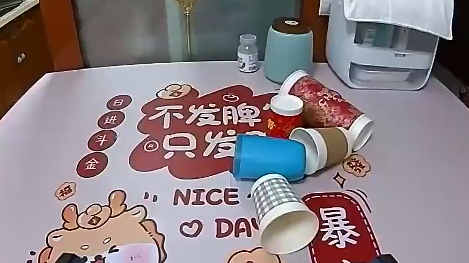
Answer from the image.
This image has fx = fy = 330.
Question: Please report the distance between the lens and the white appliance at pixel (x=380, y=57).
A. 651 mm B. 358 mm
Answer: A. 651 mm

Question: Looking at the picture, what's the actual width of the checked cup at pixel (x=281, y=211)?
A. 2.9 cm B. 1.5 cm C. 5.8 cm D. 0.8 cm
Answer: C. 5.8 cm

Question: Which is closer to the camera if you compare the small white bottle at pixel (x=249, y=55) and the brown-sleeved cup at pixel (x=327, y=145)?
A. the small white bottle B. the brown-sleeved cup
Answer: B. the brown-sleeved cup

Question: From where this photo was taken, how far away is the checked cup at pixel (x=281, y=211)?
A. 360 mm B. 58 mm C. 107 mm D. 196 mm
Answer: A. 360 mm

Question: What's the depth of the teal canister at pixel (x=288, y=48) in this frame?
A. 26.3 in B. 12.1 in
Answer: A. 26.3 in

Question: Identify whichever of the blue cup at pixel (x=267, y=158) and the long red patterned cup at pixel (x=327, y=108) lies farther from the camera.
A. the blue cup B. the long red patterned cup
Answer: B. the long red patterned cup

